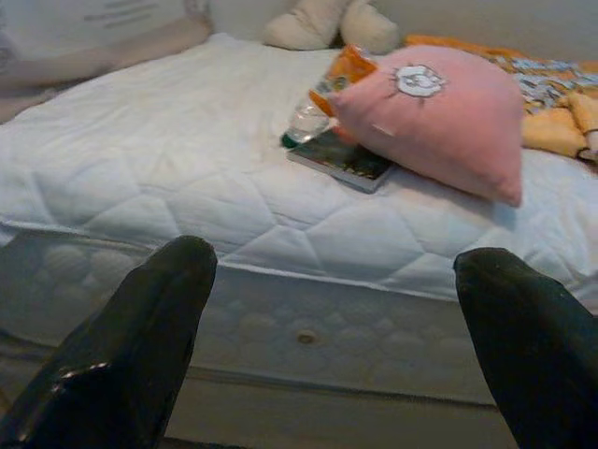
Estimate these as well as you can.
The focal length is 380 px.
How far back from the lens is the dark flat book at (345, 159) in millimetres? 549 millimetres
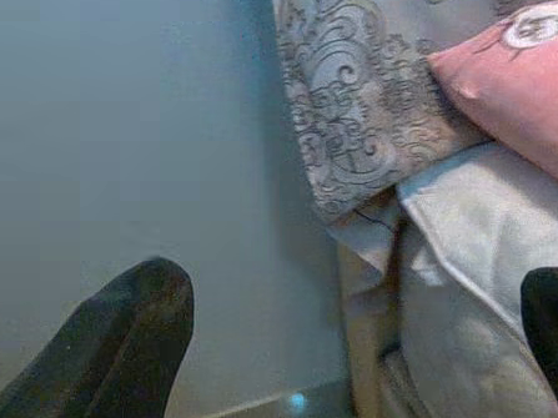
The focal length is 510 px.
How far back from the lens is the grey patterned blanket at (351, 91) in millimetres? 543 millimetres
